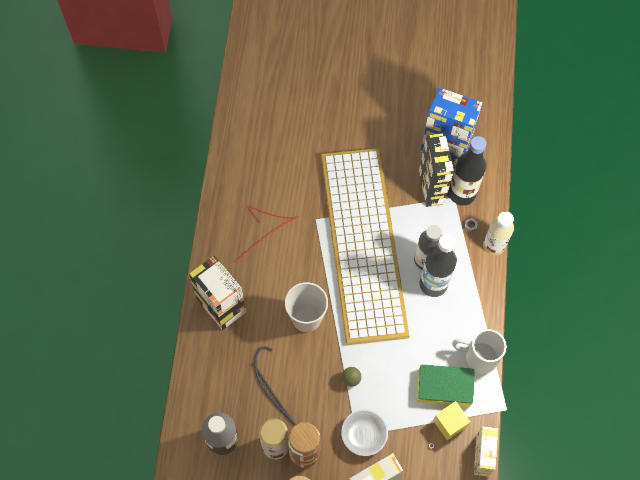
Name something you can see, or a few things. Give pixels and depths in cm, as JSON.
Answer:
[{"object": "jar", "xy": [304, 444], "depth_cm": 184.7}, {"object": "cube", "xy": [451, 420], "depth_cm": 196.5}]

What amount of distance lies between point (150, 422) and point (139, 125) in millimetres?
981

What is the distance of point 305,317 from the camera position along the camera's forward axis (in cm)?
209.1

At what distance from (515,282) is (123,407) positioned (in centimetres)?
123.6

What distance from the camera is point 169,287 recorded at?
10.192 ft

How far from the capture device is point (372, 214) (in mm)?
2163

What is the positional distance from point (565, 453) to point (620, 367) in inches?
12.44

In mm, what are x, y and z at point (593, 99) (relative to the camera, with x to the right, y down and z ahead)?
(906, -465, 3369)

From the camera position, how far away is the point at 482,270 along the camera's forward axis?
2137 mm

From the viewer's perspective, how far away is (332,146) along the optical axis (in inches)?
88.43

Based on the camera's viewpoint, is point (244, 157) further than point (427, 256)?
Yes

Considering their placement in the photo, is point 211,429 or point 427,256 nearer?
point 211,429

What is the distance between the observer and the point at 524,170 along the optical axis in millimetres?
3268

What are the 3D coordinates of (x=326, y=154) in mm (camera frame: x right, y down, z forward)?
(14, -187, 2220)

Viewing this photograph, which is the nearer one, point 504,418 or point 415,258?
point 415,258

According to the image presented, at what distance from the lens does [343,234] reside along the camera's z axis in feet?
7.042

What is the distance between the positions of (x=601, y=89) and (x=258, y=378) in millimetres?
1881

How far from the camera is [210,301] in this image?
1961mm
